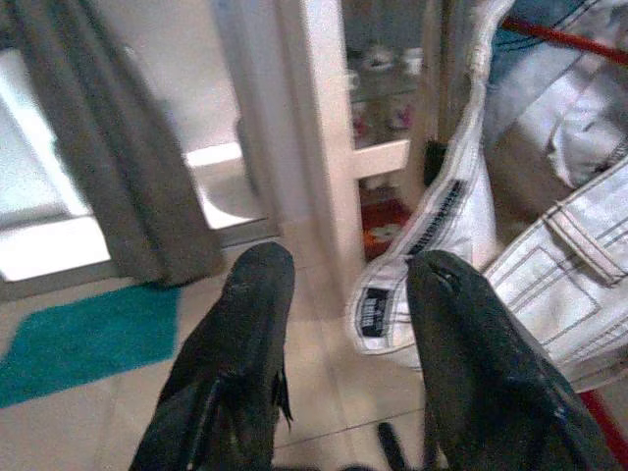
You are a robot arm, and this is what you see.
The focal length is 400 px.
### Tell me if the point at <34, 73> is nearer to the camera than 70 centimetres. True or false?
False.

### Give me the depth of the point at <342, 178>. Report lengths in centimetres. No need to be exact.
84 centimetres, roughly.

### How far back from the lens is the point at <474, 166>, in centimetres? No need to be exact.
The camera is 21 centimetres from the point at <474, 166>.

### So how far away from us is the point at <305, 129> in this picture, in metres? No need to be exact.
Around 0.93 metres.

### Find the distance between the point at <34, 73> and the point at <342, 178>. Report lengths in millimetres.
About 708 millimetres apart.

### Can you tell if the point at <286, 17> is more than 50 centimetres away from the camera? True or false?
True.

